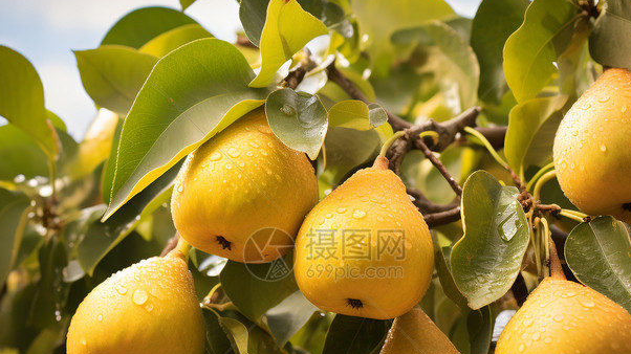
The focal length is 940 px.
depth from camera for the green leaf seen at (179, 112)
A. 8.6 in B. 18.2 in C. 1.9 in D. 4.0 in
B

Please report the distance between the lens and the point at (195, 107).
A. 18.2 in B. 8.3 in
A

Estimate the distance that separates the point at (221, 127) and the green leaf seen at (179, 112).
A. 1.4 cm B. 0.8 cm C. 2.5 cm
C

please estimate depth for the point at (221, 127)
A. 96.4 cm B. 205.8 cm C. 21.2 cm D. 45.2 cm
D

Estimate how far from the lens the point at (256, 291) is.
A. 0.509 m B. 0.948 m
A

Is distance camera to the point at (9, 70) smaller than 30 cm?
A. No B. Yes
A

